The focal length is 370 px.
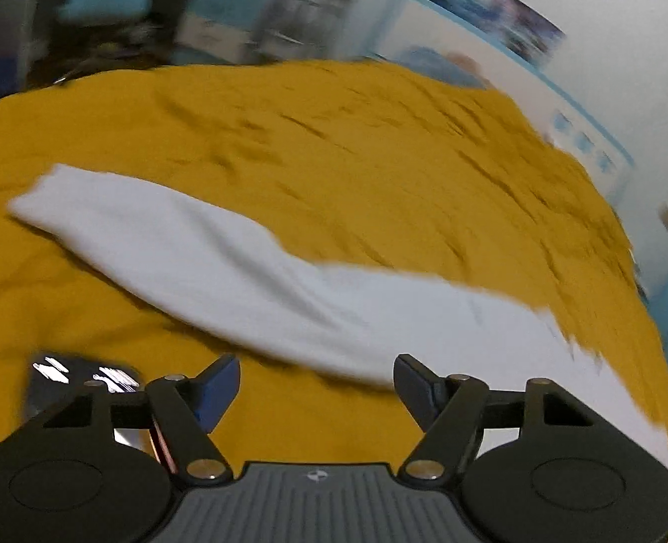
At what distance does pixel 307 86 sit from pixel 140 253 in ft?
2.186

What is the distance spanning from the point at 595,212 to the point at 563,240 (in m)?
0.536

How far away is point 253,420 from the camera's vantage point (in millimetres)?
200

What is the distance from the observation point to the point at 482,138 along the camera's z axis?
128.2 centimetres

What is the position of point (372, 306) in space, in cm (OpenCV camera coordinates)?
(3.3, 3.0, 31.1)

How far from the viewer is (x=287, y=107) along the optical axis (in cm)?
61.5

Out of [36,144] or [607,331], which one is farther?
[607,331]

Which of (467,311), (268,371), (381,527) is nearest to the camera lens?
(381,527)

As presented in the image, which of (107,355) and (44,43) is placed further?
(44,43)

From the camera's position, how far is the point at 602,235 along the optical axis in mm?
1275

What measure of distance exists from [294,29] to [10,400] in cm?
202.3

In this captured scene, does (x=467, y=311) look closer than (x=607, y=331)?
Yes

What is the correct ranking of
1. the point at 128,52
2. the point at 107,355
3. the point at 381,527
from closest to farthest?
the point at 381,527, the point at 107,355, the point at 128,52

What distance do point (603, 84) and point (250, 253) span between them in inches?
84.25

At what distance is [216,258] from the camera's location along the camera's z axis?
25.4cm

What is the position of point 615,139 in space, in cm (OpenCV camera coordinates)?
(155.5, -71.4, 149.1)

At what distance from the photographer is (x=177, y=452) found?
2.40 inches

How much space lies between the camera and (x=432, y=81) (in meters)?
1.253

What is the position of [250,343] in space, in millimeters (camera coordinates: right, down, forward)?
(-51, 44, 220)

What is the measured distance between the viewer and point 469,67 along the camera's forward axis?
5.381 feet

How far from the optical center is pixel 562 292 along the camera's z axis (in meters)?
0.678

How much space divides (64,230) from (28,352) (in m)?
0.086

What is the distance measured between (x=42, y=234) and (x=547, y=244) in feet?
3.375
